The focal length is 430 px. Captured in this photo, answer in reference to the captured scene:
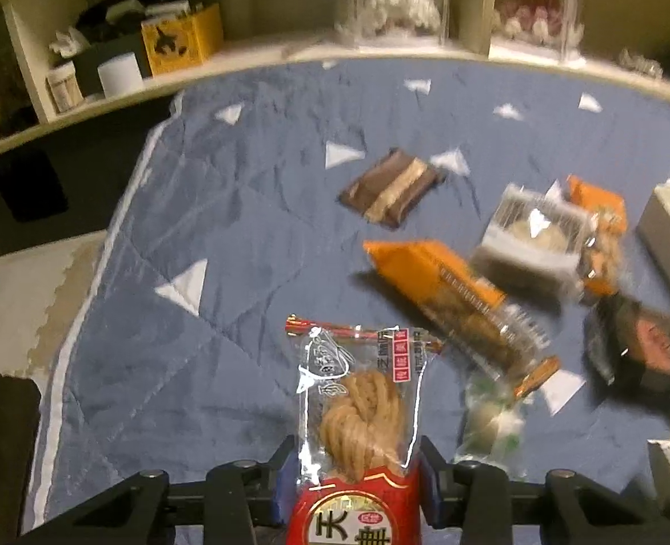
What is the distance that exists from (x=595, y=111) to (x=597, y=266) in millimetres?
340

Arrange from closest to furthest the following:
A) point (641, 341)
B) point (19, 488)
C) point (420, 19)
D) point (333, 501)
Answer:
1. point (333, 501)
2. point (641, 341)
3. point (19, 488)
4. point (420, 19)

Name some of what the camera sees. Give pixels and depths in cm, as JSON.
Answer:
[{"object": "red twist-snack packet", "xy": [354, 518], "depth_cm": 11.3}]

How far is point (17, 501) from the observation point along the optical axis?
289 mm

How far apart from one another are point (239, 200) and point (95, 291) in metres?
0.13

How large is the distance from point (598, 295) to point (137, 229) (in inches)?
14.30

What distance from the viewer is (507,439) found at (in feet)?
0.62

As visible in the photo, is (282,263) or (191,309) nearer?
(191,309)

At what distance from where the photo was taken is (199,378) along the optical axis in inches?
8.82

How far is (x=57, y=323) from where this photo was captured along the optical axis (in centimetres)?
59.8

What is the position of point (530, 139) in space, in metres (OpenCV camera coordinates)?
(0.204, -0.150, 0.409)

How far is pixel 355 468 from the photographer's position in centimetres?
12.6

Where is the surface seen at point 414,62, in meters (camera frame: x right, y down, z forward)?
(0.103, -0.293, 0.532)

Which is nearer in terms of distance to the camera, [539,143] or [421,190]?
[421,190]

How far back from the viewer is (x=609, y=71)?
0.58m

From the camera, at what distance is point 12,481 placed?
303mm

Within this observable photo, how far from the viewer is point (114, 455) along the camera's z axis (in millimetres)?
194

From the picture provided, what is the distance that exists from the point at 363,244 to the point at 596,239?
0.18m
